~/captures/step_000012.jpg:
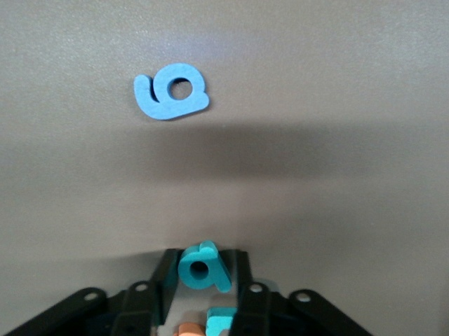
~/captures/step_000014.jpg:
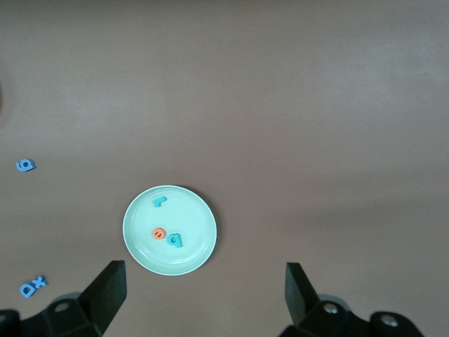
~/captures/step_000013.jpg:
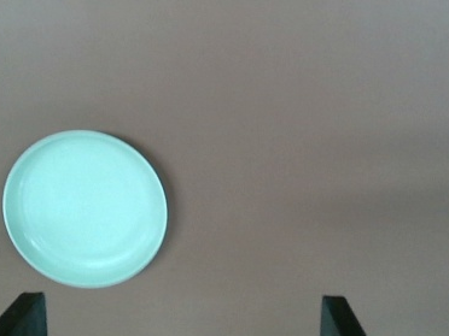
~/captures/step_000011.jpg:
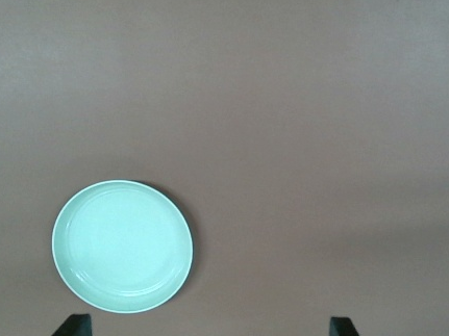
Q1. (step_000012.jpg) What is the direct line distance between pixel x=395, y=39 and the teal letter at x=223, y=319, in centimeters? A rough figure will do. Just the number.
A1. 18

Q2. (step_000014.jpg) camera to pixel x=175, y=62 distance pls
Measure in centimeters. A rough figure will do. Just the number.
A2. 54

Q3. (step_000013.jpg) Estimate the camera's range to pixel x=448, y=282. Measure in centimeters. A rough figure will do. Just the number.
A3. 63

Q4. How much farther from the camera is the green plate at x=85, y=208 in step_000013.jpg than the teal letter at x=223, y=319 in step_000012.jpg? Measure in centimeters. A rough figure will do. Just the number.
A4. 42

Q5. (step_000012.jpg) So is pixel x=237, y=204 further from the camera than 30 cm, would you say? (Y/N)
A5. N

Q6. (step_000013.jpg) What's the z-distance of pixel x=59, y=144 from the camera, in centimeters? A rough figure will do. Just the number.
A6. 56

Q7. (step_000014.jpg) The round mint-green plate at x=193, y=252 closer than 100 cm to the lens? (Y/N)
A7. Y

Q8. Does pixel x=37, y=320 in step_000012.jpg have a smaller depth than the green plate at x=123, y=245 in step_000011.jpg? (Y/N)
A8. Y

